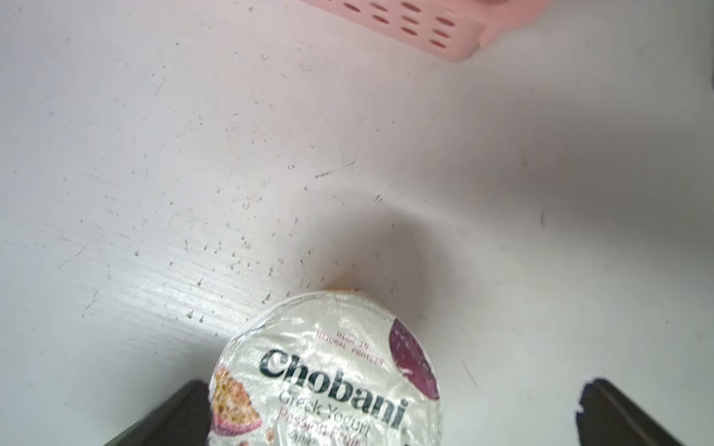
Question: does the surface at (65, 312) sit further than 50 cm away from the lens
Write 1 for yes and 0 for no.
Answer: 0

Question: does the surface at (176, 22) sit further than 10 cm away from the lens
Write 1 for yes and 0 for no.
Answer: 1

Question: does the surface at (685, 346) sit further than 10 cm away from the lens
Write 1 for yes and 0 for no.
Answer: 1

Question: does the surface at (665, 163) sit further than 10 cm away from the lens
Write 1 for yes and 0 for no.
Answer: 1

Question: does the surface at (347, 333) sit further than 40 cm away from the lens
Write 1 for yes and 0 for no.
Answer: 0

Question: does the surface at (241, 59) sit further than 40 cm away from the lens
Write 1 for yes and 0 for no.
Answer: 0

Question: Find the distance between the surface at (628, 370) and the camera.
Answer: about 20.8 cm

